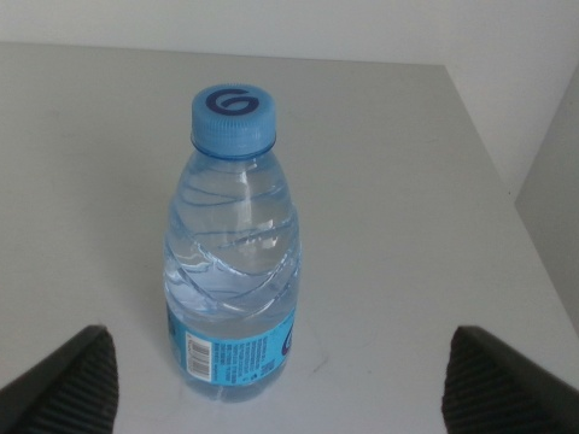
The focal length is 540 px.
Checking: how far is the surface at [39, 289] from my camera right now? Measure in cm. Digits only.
33.2
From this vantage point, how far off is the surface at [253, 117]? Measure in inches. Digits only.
7.7
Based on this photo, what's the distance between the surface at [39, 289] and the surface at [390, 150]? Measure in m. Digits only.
0.306
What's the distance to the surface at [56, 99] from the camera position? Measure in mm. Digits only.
489
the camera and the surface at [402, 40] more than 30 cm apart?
Yes
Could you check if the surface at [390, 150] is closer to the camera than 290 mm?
No
